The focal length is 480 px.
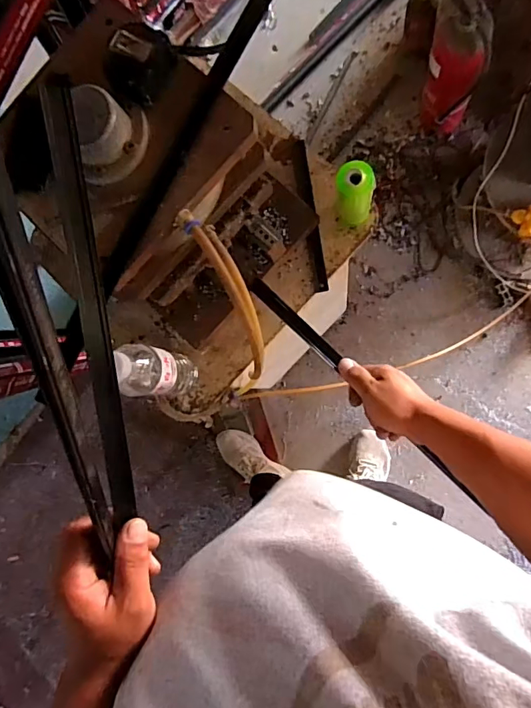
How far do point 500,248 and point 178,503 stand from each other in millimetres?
1276

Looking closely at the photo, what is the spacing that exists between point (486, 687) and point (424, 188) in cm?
151.6

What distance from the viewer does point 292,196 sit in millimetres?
665

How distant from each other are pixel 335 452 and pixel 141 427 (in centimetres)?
63.8

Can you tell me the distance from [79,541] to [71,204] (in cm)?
25.8

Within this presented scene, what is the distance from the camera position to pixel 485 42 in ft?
3.673

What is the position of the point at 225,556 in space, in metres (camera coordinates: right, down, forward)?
(-0.034, 0.169, 0.396)

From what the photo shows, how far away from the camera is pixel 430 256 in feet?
4.897

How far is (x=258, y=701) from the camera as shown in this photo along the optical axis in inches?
10.32

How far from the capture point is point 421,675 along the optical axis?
215mm

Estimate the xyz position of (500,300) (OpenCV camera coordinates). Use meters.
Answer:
(0.700, -0.159, 1.439)

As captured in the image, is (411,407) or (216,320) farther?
(216,320)

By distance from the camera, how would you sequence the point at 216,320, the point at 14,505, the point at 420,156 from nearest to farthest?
the point at 216,320, the point at 420,156, the point at 14,505

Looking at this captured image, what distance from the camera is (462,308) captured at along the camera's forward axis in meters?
1.475

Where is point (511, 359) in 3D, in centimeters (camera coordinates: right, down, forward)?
(73.5, 1.8, 144.6)

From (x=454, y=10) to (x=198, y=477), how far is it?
1463 mm

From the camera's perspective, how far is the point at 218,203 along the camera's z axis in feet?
1.640

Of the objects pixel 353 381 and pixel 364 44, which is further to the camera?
pixel 364 44

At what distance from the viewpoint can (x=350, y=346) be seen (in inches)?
60.11

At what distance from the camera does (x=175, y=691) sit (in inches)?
12.14

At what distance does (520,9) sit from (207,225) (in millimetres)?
1213

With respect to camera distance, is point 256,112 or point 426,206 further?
point 426,206

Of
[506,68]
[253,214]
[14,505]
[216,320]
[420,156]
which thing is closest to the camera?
[253,214]
